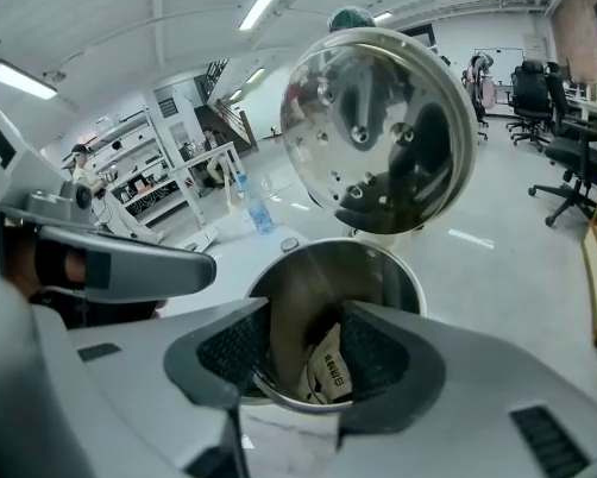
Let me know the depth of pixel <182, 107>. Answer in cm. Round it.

About 396 cm

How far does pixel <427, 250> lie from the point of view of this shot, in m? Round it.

About 0.85 m

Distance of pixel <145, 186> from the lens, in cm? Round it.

About 261 cm

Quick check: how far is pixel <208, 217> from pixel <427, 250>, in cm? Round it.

About 247 cm

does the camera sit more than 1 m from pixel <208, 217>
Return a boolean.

True

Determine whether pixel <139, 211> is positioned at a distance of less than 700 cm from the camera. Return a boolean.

True

